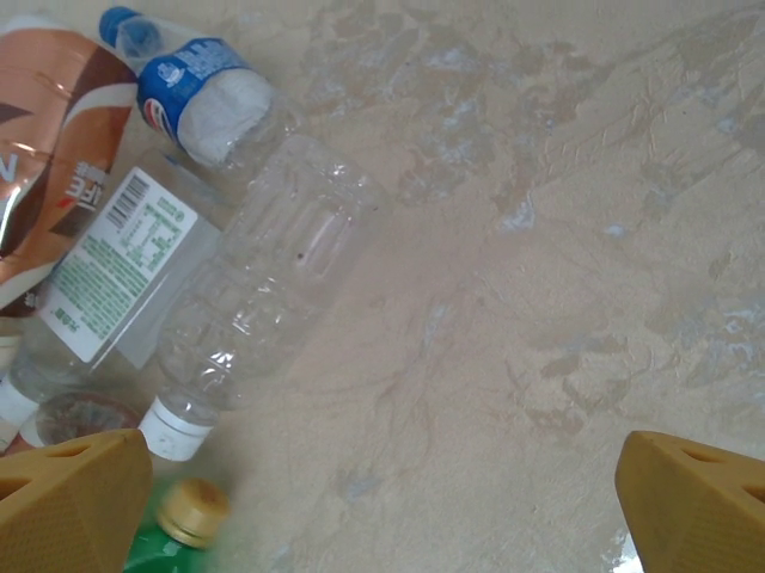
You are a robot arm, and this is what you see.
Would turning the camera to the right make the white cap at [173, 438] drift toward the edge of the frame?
yes
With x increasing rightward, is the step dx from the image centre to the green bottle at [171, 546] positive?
no
